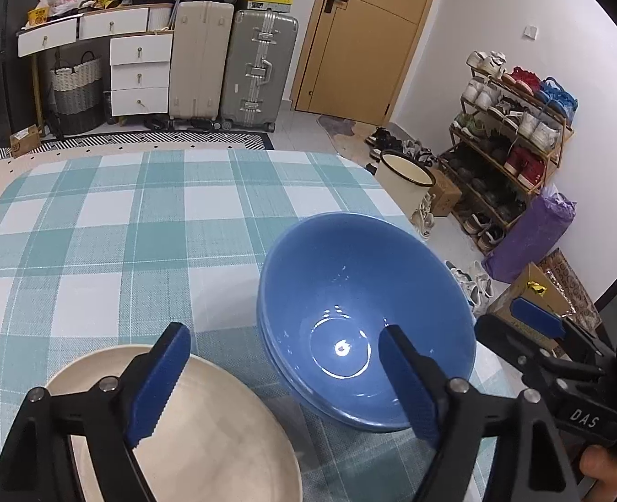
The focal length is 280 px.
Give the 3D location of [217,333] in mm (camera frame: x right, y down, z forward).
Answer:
(-102, 95, 298)

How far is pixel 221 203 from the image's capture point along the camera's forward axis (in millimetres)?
458

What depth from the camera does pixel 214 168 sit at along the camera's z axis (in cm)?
52.6

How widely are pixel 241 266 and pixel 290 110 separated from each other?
9.199 ft

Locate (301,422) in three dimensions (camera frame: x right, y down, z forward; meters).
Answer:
(-0.004, 0.179, 0.255)

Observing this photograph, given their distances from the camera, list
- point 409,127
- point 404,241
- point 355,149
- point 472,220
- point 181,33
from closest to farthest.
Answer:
point 404,241
point 181,33
point 472,220
point 355,149
point 409,127

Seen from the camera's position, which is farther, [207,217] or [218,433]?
[207,217]

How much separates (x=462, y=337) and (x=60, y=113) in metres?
2.655

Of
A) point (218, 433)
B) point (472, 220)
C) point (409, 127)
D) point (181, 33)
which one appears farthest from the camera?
point (409, 127)

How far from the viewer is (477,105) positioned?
167.2 cm

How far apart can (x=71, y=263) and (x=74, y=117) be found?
2172mm

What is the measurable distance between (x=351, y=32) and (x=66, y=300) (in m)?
3.099

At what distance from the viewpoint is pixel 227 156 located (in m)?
0.572

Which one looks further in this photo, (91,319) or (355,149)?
(355,149)

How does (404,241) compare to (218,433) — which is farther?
(404,241)

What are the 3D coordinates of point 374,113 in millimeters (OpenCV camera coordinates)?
(817, -1637, 3043)

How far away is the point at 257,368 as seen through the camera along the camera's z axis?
283 millimetres

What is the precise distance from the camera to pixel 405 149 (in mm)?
2514

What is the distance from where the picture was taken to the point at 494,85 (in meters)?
1.559

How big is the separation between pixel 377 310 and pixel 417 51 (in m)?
3.445

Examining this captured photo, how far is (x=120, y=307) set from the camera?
277mm

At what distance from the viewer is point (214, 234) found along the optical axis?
40.4 centimetres

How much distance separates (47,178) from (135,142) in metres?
1.532
